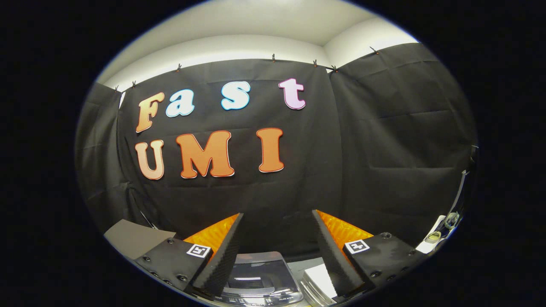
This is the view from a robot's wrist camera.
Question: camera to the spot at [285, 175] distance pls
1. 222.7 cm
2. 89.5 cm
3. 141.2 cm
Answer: 2.

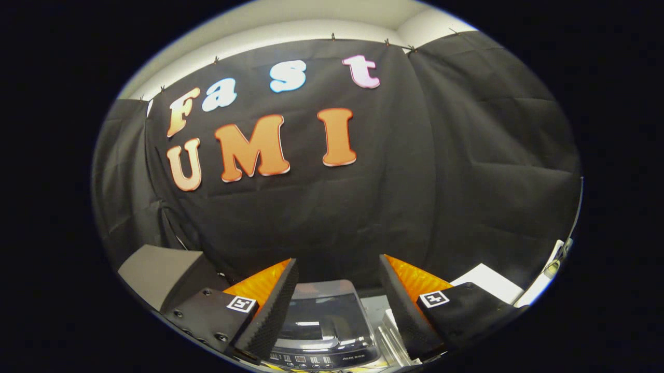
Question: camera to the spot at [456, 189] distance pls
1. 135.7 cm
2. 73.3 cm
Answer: 2.

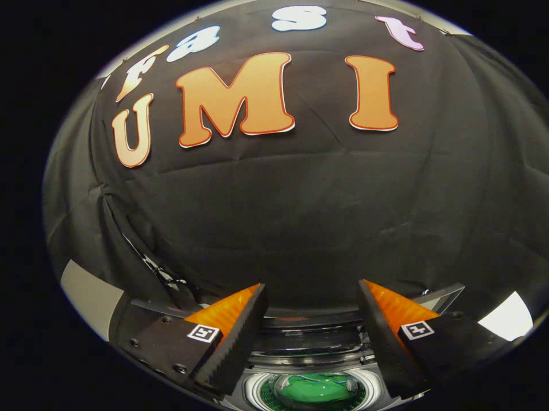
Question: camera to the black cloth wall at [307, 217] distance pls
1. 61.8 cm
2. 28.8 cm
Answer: 1.

